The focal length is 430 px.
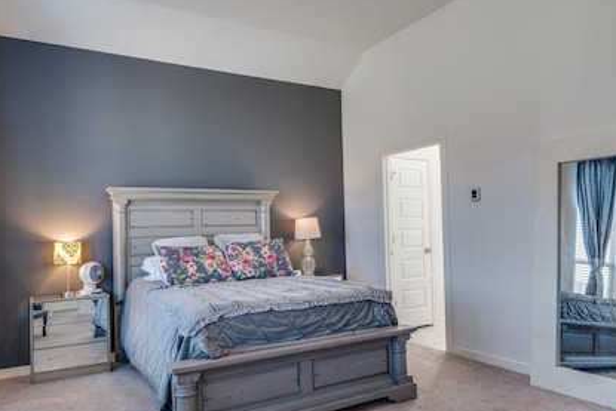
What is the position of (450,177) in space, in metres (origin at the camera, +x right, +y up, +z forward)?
(1.33, 0.25, 4.22)

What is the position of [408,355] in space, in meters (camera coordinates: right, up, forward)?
(0.96, -1.46, 4.13)

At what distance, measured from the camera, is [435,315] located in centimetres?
552

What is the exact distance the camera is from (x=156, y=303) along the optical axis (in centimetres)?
293

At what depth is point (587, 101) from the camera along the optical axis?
10.8 feet

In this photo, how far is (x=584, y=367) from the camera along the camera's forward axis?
10.1 feet

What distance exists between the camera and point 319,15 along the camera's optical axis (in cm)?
429

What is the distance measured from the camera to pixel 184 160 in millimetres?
4476

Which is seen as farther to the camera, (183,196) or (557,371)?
(183,196)

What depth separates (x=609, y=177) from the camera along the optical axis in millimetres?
3108

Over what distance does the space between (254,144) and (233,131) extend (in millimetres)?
284

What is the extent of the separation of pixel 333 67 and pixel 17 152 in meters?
3.49

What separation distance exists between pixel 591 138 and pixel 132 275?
3.88m

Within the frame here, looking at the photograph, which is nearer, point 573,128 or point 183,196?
point 573,128

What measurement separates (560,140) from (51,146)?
4.21 metres

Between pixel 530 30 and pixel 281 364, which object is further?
pixel 530 30

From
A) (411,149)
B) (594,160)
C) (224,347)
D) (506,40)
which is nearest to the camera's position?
(224,347)

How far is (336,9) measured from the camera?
13.8 ft

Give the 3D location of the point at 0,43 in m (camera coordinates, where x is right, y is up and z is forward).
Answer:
(-2.67, 1.39, 3.68)

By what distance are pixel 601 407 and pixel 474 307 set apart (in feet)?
4.03

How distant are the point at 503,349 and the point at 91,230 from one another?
152 inches

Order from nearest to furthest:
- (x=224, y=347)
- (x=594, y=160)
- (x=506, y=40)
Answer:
(x=224, y=347), (x=594, y=160), (x=506, y=40)

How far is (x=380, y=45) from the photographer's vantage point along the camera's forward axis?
5.04 meters
